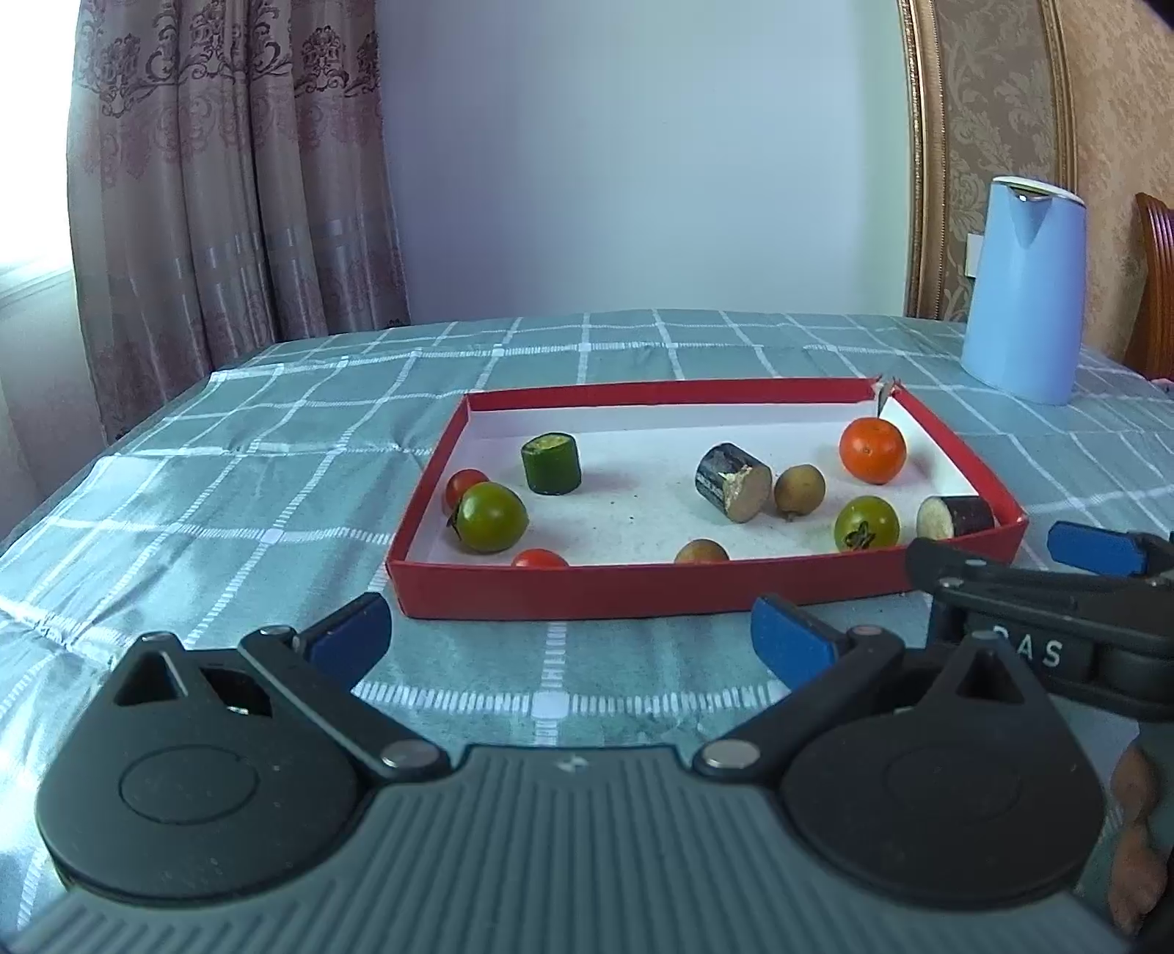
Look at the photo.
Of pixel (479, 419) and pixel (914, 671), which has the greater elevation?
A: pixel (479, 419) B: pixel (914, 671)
B
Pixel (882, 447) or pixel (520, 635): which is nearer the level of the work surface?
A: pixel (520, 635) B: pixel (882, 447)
A
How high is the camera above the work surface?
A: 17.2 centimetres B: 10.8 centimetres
A
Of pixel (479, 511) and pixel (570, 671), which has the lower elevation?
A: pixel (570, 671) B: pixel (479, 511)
A
